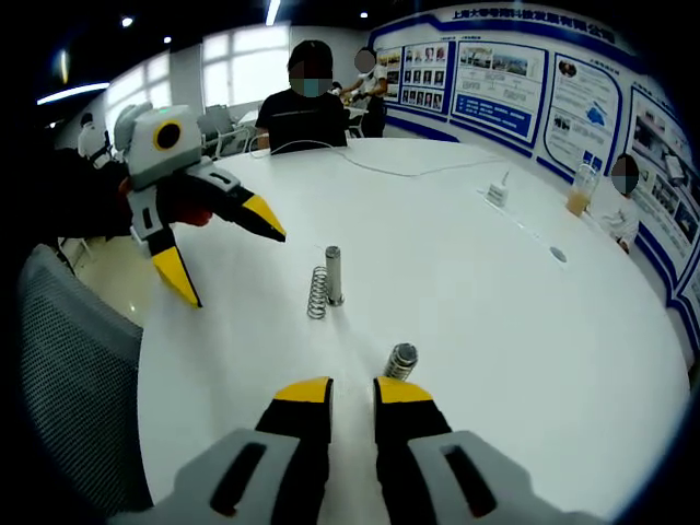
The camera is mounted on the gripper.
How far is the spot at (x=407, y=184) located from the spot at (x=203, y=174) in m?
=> The spot at (x=407, y=184) and the spot at (x=203, y=174) sit about 0.354 meters from each other.
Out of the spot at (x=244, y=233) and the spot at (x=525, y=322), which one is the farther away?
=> Of the two, the spot at (x=244, y=233) and the spot at (x=525, y=322), the farther is the spot at (x=244, y=233).
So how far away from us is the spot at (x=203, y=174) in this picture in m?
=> Judging by eye, the spot at (x=203, y=174) is 0.161 meters from the camera.
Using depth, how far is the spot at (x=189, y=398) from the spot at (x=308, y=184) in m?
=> The real-world distance between the spot at (x=189, y=398) and the spot at (x=308, y=184) is approximately 0.377 meters.
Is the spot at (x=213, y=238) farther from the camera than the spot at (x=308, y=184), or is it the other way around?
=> For the spot at (x=213, y=238) versus the spot at (x=308, y=184), the deeper object is the spot at (x=308, y=184).
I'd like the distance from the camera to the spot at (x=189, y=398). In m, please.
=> From where the picture was taken, the spot at (x=189, y=398) is about 0.125 meters away.
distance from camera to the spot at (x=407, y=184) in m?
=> Looking through the camera, the spot at (x=407, y=184) is about 0.413 meters away.
